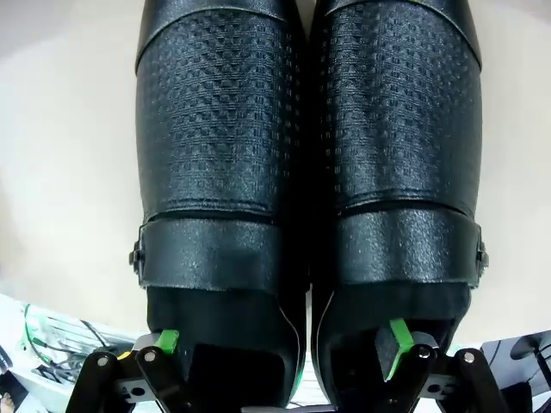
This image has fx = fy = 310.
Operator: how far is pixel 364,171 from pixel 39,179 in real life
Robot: 22.9 cm
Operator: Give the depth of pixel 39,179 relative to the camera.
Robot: 18.8 cm
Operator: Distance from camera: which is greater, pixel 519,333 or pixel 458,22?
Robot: pixel 519,333
